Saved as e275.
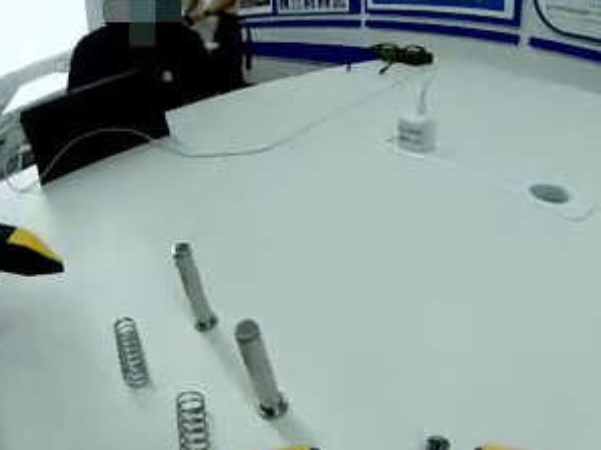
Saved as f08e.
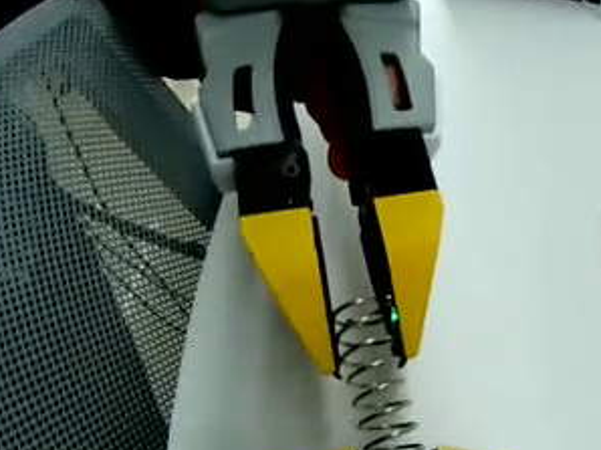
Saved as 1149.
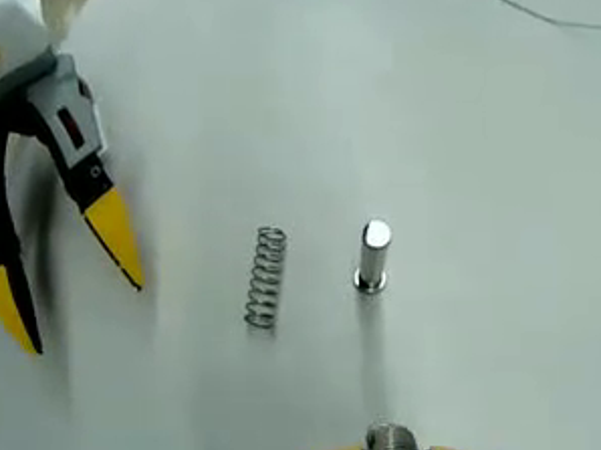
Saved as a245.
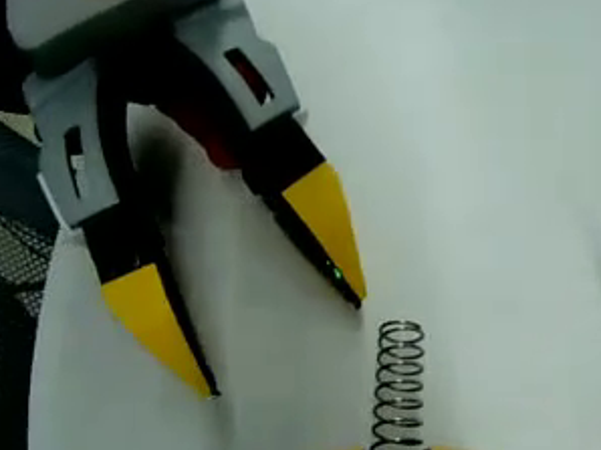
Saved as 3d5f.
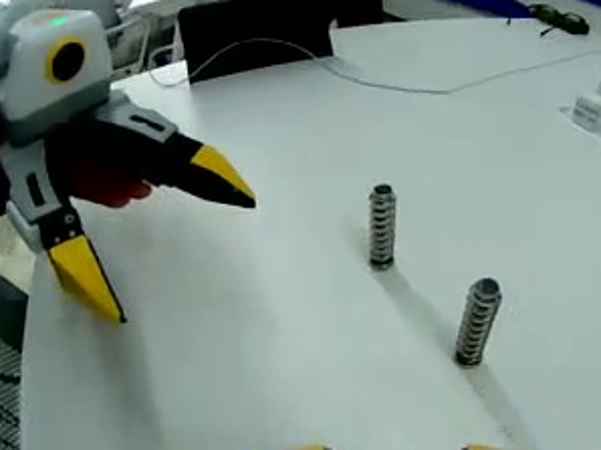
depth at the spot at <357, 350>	22.5 cm.
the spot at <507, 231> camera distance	28.4 cm.
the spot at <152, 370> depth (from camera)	23.0 cm.
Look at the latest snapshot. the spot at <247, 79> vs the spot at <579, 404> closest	The spot at <579, 404>.
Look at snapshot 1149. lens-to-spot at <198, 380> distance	20.6 cm.
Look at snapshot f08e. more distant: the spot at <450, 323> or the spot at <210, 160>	The spot at <450, 323>.
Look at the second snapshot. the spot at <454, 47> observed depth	35.2 cm.
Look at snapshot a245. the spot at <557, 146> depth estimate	17.6 cm.
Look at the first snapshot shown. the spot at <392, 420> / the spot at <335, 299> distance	9.8 cm.
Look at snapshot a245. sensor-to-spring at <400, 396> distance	14.0 cm.
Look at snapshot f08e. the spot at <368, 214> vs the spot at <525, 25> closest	The spot at <368, 214>.
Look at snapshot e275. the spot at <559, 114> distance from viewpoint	59.0 cm.
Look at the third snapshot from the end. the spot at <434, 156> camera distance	25.1 cm.
